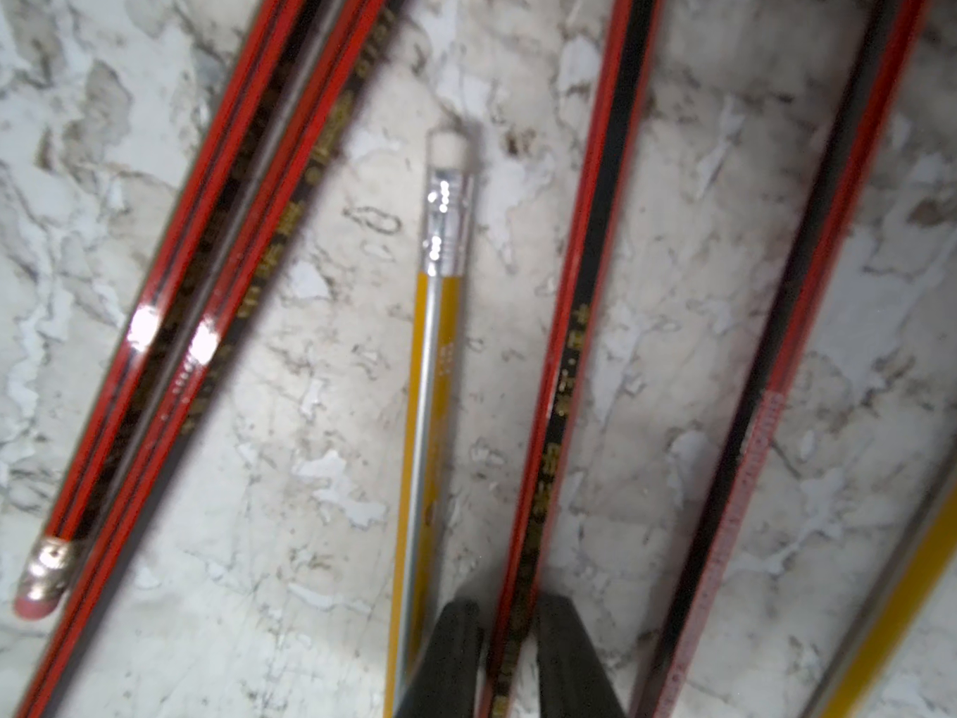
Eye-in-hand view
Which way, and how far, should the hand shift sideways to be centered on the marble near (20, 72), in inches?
Maybe 2.9 in left.
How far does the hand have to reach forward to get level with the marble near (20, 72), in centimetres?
1.9 cm along the approach axis.
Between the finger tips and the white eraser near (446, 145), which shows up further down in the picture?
In the picture, the finger tips appear further down.
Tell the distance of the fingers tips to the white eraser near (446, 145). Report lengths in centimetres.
It's 8.4 cm.
